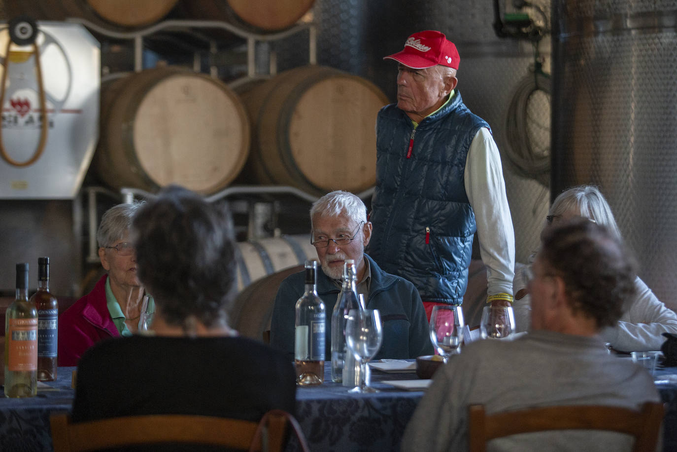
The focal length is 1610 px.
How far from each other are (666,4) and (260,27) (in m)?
2.92

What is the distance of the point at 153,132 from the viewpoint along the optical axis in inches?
348

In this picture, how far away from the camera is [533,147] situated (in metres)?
9.64

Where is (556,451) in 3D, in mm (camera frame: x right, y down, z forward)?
(415, 428, 3075)

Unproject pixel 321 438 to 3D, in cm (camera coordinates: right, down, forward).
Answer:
(-4, 47, 359)

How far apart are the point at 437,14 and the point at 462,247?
3.89 meters

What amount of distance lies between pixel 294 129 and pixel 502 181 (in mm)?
3345

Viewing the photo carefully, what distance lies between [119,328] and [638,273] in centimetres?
306

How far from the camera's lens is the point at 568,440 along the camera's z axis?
3.04 meters

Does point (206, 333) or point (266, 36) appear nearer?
point (206, 333)

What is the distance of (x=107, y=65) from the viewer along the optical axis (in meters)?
10.6

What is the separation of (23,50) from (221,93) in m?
1.20

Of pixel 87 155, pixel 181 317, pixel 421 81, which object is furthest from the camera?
pixel 87 155

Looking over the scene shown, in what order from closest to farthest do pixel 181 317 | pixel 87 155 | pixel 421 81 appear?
1. pixel 181 317
2. pixel 421 81
3. pixel 87 155

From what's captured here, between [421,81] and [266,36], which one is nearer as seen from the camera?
[421,81]

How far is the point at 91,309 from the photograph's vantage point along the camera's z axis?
5.04 metres

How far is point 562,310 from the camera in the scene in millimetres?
3240

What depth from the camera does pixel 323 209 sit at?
5516 mm

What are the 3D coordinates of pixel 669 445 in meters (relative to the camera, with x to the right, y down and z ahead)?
(0.80, 0.53, 3.90)

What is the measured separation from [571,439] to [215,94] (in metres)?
6.24

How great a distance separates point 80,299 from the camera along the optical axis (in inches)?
203

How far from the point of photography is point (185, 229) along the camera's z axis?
3002mm

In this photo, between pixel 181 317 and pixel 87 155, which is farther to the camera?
pixel 87 155
